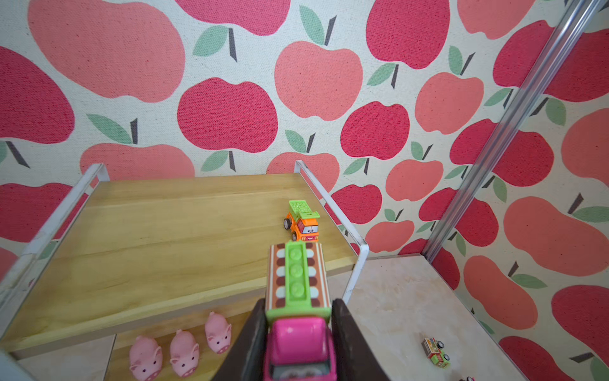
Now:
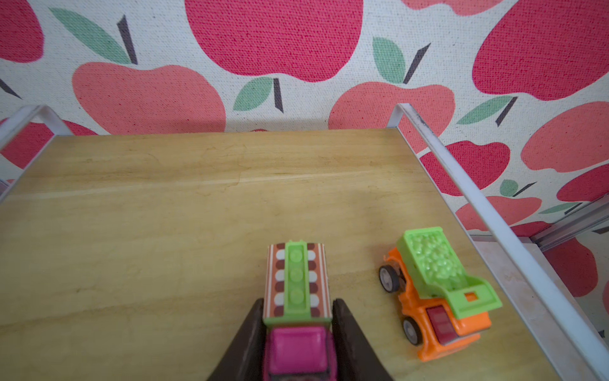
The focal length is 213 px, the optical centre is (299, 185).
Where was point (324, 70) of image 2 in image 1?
[260, 146]
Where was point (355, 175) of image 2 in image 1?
[275, 192]
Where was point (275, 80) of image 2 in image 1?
[230, 152]
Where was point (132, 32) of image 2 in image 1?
[139, 126]
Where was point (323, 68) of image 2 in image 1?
[259, 145]
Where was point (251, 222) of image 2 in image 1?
[223, 212]
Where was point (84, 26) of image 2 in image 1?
[107, 123]
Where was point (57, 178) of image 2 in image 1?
[110, 199]
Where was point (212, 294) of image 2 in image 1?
[208, 235]
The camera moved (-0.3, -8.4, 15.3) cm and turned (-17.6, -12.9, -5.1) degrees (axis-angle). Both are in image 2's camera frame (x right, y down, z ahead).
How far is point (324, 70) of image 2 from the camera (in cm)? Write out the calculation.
Match in image 1: (260, 146)
Lens distortion: small, but non-square pixels can throw off triangulation
Estimated depth ≈ 27.1 cm
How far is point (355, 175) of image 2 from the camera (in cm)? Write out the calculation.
Match in image 1: (275, 192)
Lens distortion: small
Without the rotation = (275, 192) rotated by (17.6, 12.9, 5.1) degrees = (326, 125)
Parallax in y = 125 - 175 = -50 px
Pixels from centre = 125 - 185 = -60 px
Depth = (focal length * move down - pixels from centre * move ahead) / parallax = (213 * (-8.4) - (-60) * 15.3) / (-50) = (-1789.2 - (-918)) / (-50) = -871.2 / (-50) = 17.4 cm
